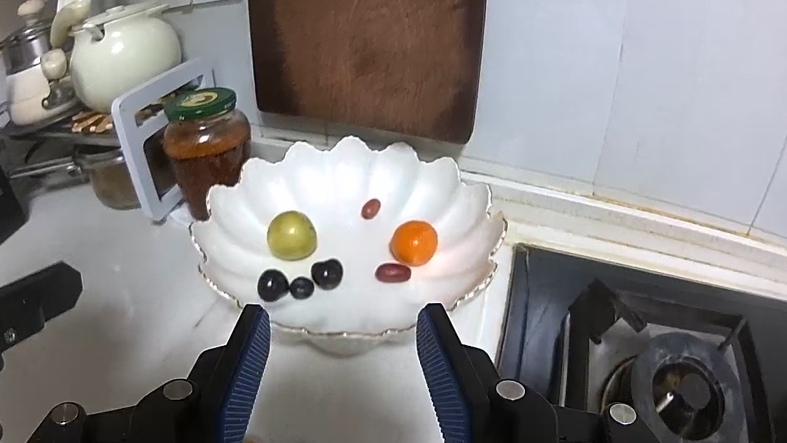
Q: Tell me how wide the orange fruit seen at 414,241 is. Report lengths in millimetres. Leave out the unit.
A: 43
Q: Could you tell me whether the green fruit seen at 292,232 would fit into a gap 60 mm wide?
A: yes
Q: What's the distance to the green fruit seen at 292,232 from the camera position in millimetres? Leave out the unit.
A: 368
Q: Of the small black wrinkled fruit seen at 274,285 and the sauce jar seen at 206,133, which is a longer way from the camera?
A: sauce jar
